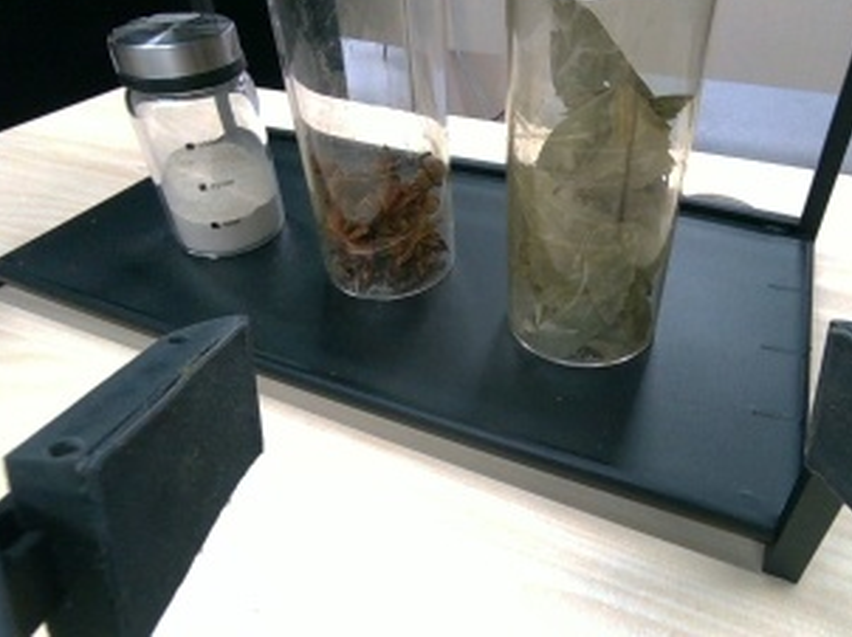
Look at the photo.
**open gripper how much for the short shaker jar @ (176, 52), in inches? Just the number.**
2.3

**which is deeper the leaf jar @ (607, 21) or the short shaker jar @ (176, 52)**
short shaker jar

**How long is the short shaker jar @ (176, 52) please, in inches? Just the number.**
4.6

